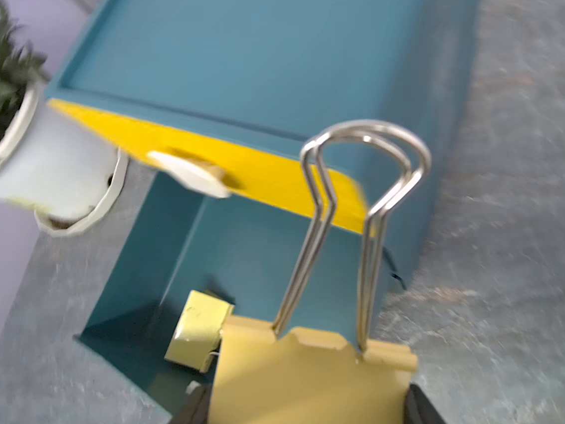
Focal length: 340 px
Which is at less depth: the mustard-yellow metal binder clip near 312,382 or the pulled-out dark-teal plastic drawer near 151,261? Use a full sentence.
For the mustard-yellow metal binder clip near 312,382 versus the pulled-out dark-teal plastic drawer near 151,261, closer to the camera is the mustard-yellow metal binder clip.
